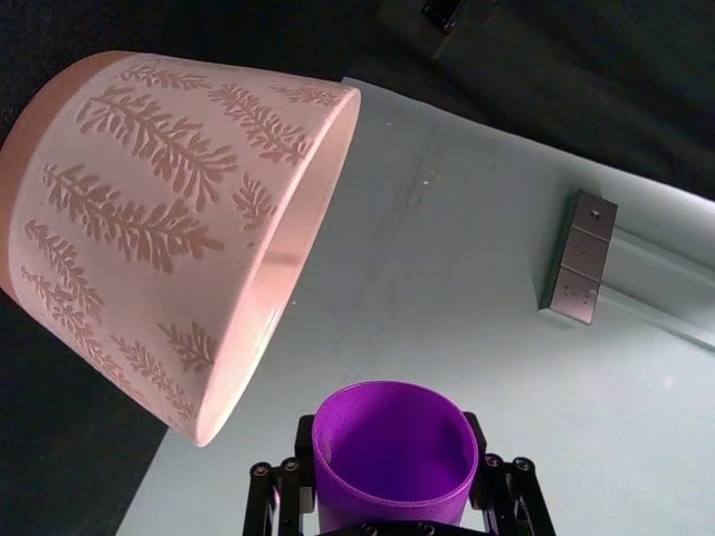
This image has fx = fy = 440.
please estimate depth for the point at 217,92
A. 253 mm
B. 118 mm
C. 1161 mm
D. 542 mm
B
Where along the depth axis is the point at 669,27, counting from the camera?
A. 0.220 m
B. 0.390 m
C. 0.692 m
C
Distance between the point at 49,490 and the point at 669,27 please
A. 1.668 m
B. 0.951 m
B
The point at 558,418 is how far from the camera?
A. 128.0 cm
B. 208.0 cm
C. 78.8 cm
C
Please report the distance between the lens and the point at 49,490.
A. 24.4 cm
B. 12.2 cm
A
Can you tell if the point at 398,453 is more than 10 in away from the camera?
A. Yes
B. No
B
